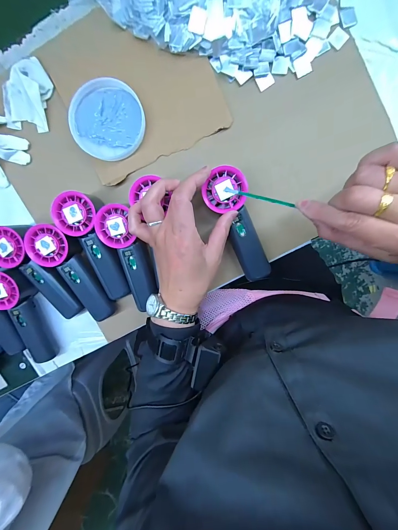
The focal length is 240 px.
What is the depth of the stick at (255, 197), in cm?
26.9
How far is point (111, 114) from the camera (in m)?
0.33
